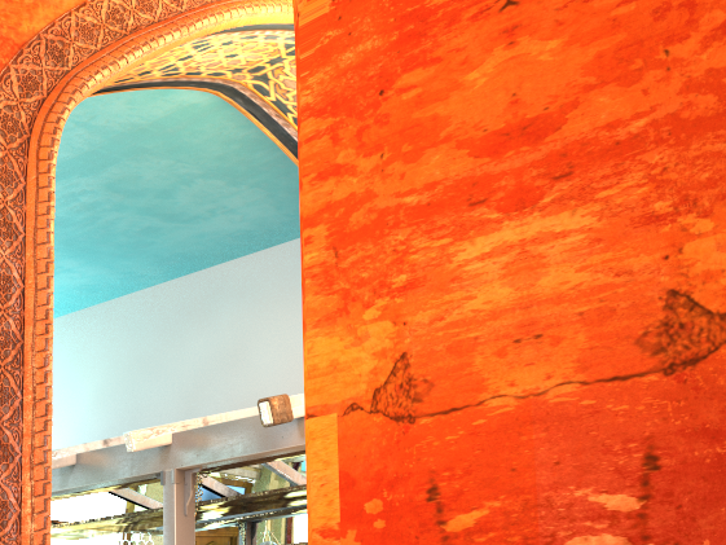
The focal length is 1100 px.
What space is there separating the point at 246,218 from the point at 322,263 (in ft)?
22.7

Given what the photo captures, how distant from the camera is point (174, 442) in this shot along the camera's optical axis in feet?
25.9

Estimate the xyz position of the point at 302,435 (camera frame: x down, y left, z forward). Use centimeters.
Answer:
(104, 38, 709)

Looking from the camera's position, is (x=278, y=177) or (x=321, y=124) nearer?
(x=321, y=124)

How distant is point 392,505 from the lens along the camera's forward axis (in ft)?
6.82

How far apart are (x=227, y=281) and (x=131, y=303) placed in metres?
1.33

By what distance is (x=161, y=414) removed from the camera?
34.2ft

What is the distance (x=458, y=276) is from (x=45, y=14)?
3.15 meters

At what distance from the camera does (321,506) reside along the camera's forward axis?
86.6 inches

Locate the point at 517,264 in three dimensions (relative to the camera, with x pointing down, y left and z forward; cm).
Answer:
(-1, -28, 200)

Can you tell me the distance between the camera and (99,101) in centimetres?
723

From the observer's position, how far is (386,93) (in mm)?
2313

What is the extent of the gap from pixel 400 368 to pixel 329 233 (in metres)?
0.36

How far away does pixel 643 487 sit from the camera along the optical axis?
173 cm

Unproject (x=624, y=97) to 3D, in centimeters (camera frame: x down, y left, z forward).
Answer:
(-30, -45, 193)

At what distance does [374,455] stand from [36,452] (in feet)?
7.64

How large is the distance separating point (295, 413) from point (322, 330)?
4791 millimetres

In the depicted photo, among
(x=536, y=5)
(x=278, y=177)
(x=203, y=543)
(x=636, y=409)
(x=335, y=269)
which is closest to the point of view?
(x=636, y=409)

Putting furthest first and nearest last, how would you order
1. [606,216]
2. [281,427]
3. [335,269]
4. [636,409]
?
[281,427] → [335,269] → [606,216] → [636,409]

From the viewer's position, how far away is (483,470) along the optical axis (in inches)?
76.9

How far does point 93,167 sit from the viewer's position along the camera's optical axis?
8.18 metres

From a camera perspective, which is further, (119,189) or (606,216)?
(119,189)

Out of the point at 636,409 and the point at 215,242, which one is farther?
the point at 215,242
